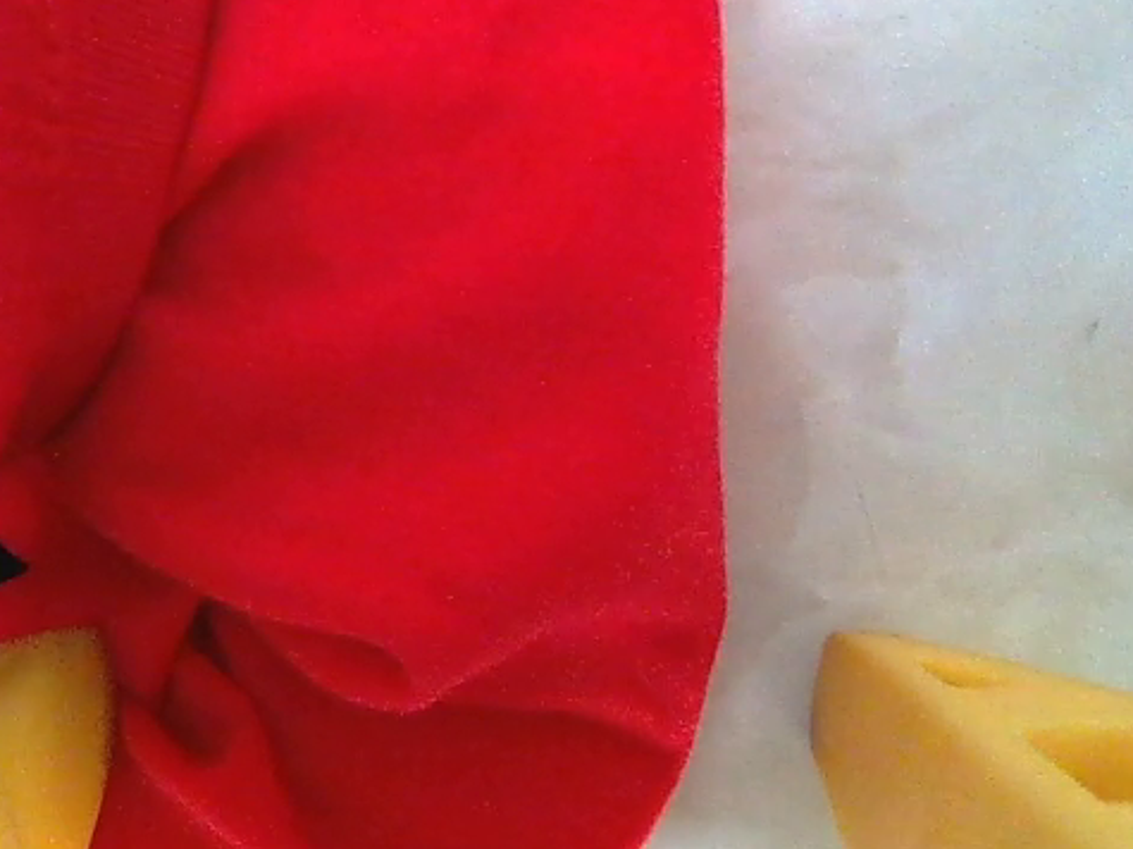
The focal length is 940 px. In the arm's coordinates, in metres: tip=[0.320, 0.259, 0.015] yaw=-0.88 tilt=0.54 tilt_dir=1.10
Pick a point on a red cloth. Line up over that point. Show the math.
Red cloth: at (208, 132)
Spot straight below the gripper: (467, 674)
Offset right in the picture ~ -0.023 m
Offset up in the picture ~ 0.053 m
Picture right, in the arm's axes = (cos(yaw), sin(yaw)) = (cos(-0.88), sin(-0.88)) = (0.637, -0.771)
Picture up, in the arm's axes = (-sin(yaw), cos(yaw)) = (0.771, 0.637)
Move = offset right * picture right + offset up * picture up = -0.023 * (0.637, -0.771) + 0.053 * (0.771, 0.637) = (0.026, 0.051) m
Target = tip + move = (0.320, 0.259) + (0.026, 0.051) = (0.346, 0.310) m
Distance to move = sqrt(0.026**2 + 0.051**2) = 0.057 m
Lined up before the move (within 0.02 m)? 0.057 >= 0.02, so no
